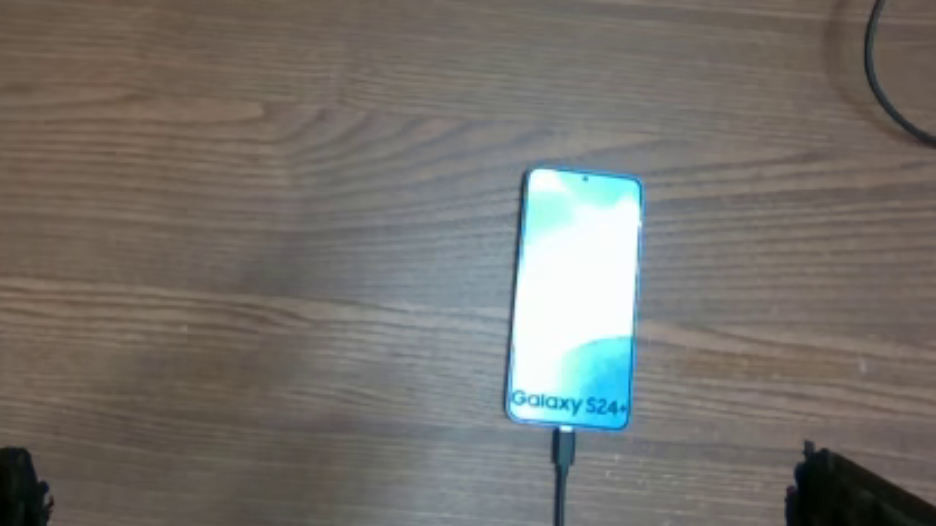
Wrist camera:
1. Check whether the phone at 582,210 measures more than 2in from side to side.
yes
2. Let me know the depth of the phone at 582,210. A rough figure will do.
45cm
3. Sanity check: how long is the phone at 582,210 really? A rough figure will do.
15cm
